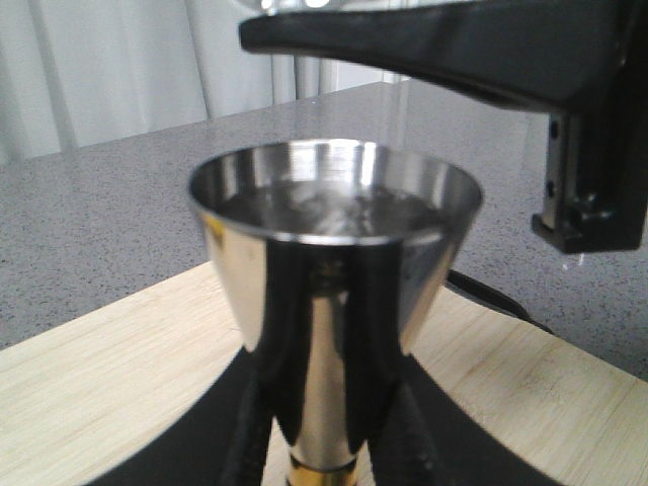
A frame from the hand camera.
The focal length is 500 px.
- Could you check if the jigger at x=334, y=294 is closer to the camera than 0.03 metres? Return a boolean.
- False
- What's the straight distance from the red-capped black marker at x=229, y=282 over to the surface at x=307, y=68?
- I don't see the red-capped black marker anywhere in the frame.
